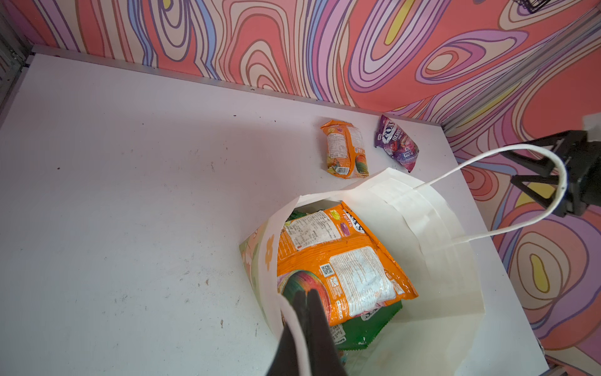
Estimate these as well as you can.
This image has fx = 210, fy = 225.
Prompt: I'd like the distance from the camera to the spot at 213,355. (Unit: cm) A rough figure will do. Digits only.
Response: 31

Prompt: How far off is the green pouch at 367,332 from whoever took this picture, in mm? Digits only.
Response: 236

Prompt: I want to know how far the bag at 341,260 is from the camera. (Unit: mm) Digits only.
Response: 228

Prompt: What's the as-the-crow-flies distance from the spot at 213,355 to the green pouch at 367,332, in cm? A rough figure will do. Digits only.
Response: 24

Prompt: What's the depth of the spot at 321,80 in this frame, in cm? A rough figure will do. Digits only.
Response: 59

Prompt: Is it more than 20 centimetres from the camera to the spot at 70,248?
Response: yes

